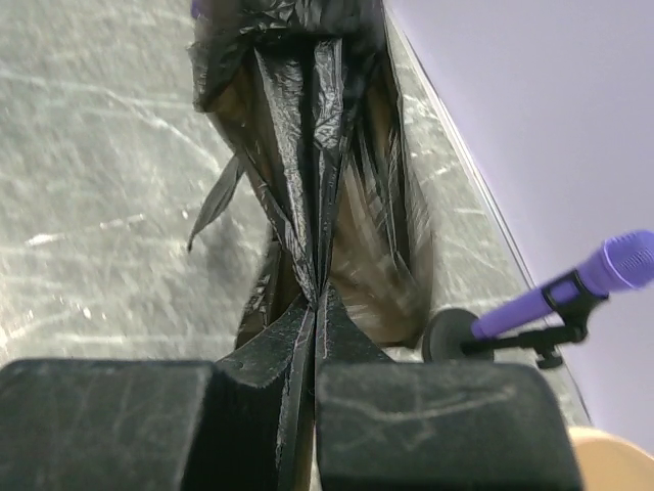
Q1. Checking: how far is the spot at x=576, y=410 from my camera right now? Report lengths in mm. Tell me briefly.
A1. The z-distance from the camera to the spot at x=576, y=410 is 617 millimetres.

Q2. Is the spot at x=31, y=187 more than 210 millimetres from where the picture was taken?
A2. yes

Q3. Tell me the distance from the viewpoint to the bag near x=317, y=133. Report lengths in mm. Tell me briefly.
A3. The depth of the bag near x=317, y=133 is 135 millimetres.

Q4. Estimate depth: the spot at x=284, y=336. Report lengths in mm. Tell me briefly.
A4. The estimated depth of the spot at x=284, y=336 from the camera is 94 millimetres.

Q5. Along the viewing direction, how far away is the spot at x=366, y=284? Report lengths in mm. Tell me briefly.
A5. The distance from the camera to the spot at x=366, y=284 is 148 millimetres.

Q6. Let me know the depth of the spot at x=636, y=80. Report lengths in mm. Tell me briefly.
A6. The range from the camera to the spot at x=636, y=80 is 471 millimetres.

